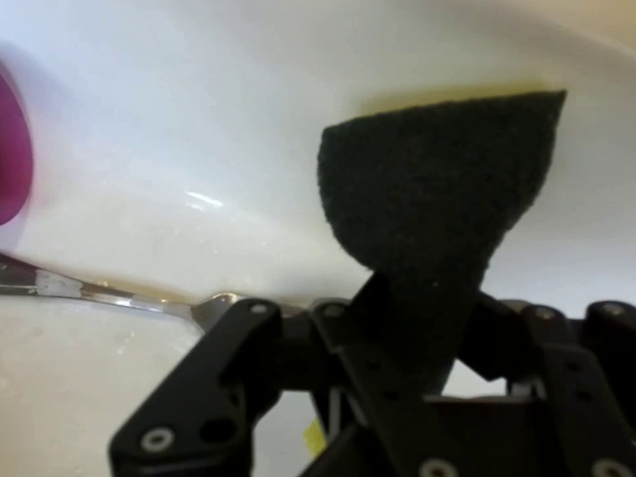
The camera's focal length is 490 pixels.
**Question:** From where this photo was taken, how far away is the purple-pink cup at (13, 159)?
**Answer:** approximately 0.239 metres

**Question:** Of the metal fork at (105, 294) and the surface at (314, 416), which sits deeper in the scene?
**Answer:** the metal fork at (105, 294)

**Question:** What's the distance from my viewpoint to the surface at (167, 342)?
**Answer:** approximately 0.239 metres

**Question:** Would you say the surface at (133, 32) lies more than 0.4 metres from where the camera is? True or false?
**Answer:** false

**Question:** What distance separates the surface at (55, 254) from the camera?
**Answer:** approximately 0.241 metres

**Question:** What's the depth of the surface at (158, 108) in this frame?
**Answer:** approximately 0.253 metres

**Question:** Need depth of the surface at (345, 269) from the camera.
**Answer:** approximately 0.257 metres

